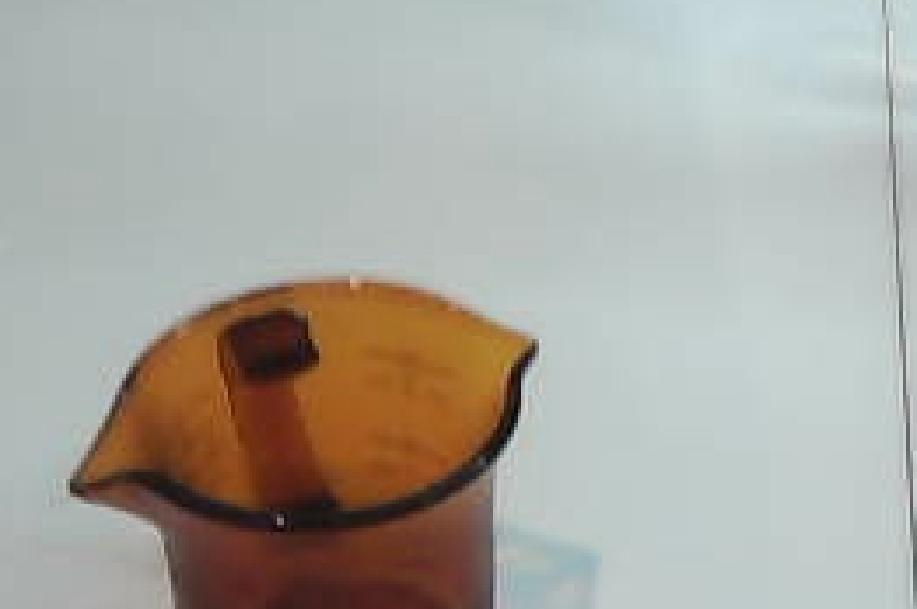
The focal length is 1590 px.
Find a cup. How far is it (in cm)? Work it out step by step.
Position in the image: (327, 533)
Endpoints: (113, 509), (495, 559)
Span in the image = √((495 - 113)² + (559 - 509)²) = 385 px
Actual span ≈ 5.7 cm
Depth = focal length × actual span / span in the image = 1590 × 5.7 / 385 = 23.5 cm
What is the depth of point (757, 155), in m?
0.426
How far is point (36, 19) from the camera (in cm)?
46.4
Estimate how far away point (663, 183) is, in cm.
41.1
